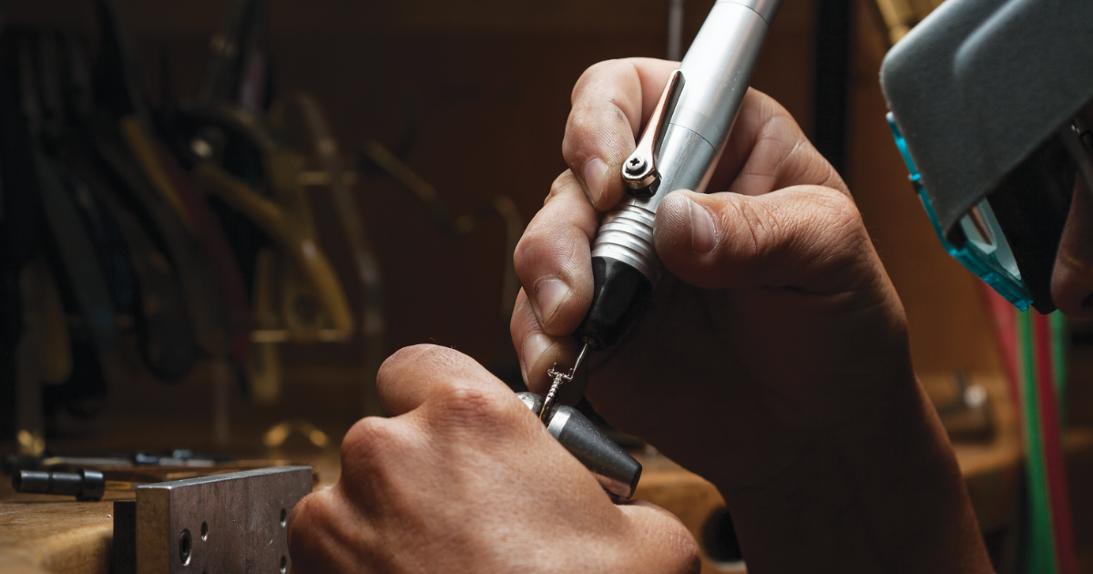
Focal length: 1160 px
Need depth of the teal plastic shade at [979, 237] from the camera. Roughly is fine. Reply in plain English.
Answer:
About 334 millimeters from the camera.
Which of the surface at [1026, 68] and the chrome lever clip at [651, 141] is at the front, depth-wise? Reply in plain English.
Answer:
The surface at [1026, 68].
What's the distance to the black rubber grip at [613, 302] from the camera position? Roughly is fine. Reply in plain English.
Answer:
329 millimeters or so.
What's the z-distance of the drill bit at [558, 382] from the camera? Roughly is fine. Reply in plain English.
Answer:
Close to 323 millimeters.
Can you tell if the surface at [729, 347] is closer to the camera than the surface at [631, 227]? Return a boolean.
Answer:
False
What's the depth to the surface at [411, 376]? Roughly is fine. Reply in plain English.
Answer:
Its depth is about 302 millimeters.
